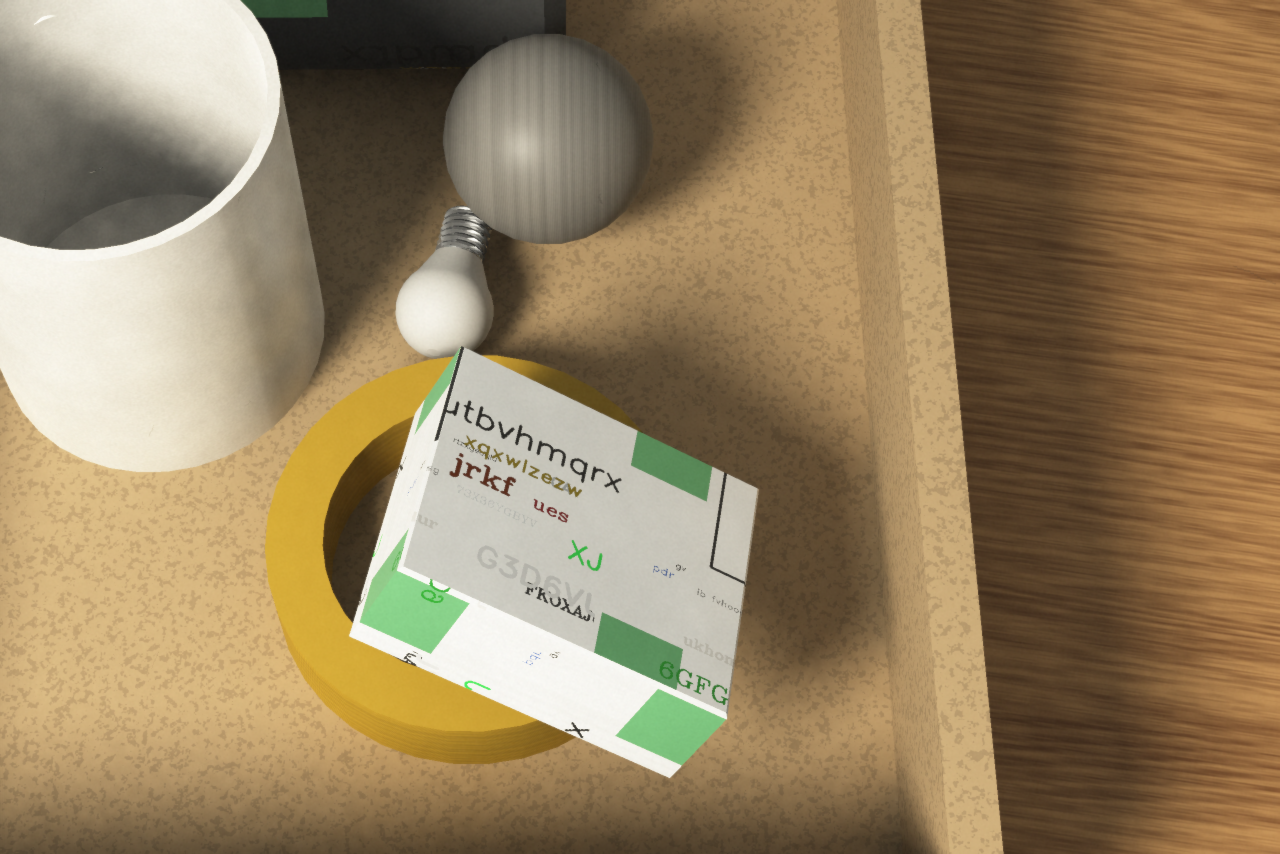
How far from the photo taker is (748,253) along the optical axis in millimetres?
667

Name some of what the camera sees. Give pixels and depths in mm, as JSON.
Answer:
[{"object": "box", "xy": [562, 565], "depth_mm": 535}, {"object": "ball", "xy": [548, 139], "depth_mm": 611}]

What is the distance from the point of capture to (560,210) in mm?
620

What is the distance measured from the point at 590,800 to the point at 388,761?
52mm

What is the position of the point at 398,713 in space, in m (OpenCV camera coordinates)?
(-0.059, 0.070, 0.576)

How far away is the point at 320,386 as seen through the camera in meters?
0.64

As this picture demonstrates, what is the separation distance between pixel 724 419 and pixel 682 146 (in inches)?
3.53

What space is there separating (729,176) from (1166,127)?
0.430 ft

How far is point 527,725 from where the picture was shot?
0.58m

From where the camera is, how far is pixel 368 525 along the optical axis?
0.62 m

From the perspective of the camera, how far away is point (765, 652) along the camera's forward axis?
61.1 cm

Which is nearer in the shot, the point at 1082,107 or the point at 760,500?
the point at 760,500

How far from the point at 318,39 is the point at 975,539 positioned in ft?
0.74

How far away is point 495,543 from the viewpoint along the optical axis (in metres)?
0.53

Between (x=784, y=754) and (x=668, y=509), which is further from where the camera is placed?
(x=784, y=754)

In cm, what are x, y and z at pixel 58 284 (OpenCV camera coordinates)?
(-13.4, -3.3, 54.5)

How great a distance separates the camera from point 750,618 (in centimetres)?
61.5

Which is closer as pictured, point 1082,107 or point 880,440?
point 880,440
